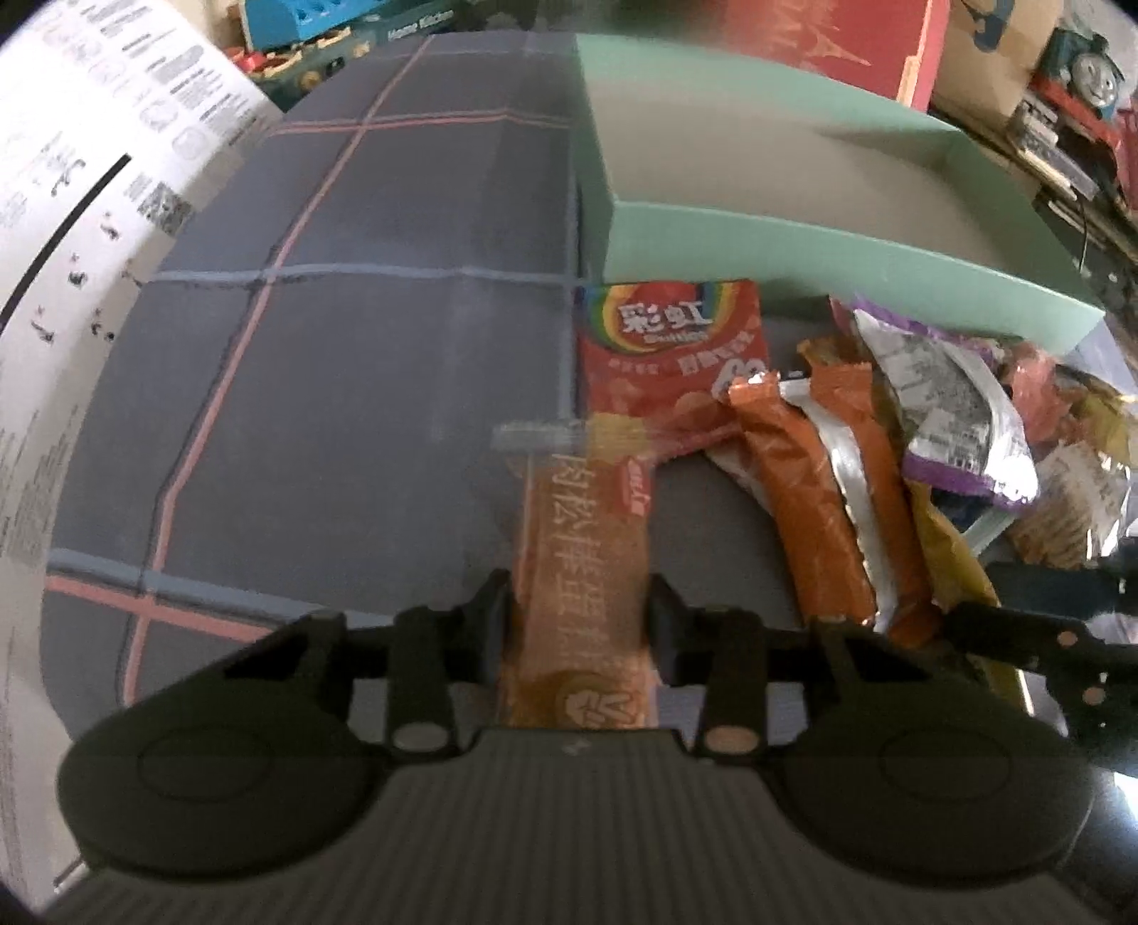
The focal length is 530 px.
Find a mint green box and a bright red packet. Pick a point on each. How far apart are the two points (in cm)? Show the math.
Mint green box: at (717, 165), depth ≈ 30.2 cm
Bright red packet: at (661, 348), depth ≈ 20.4 cm
Gap in the image plane ≈ 16.0 cm
Depth gap = 30.2 - 20.4 = 9.8 cm
Distance = √(gap in the image plane² + depth gap²) = √(16.0² + 9.8²) = 18.8 cm
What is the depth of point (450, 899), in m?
0.03
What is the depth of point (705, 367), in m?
0.20
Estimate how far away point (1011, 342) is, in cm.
25.5
